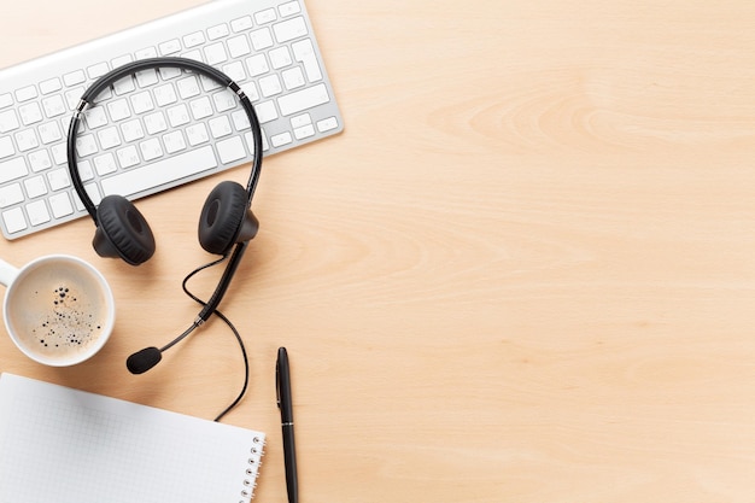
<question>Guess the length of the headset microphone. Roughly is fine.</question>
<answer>Approximately 133 millimeters</answer>
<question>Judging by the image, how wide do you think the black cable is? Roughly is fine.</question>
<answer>Approximately 4 millimeters</answer>
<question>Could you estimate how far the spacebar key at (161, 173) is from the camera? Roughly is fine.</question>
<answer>Approximately 944 millimeters</answer>
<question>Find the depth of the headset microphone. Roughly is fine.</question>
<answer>Approximately 939 millimeters</answer>
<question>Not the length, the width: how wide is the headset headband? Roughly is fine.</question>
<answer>Approximately 141 millimeters</answer>
